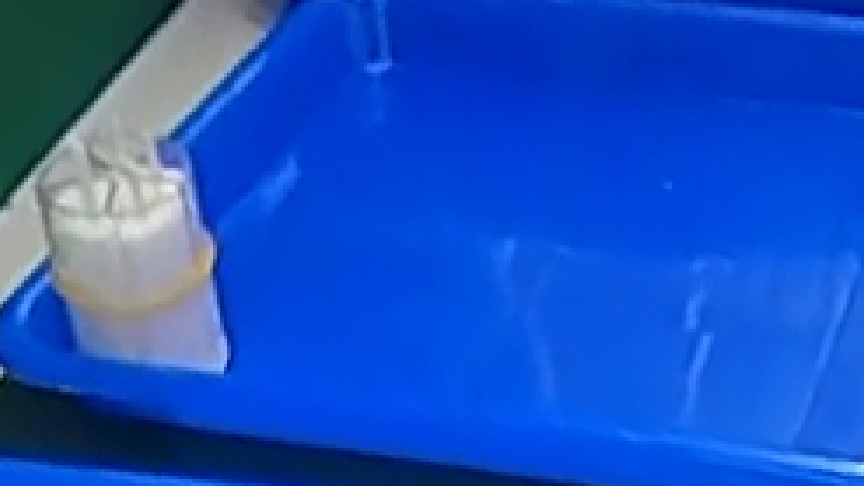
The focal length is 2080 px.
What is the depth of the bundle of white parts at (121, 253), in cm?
52.9
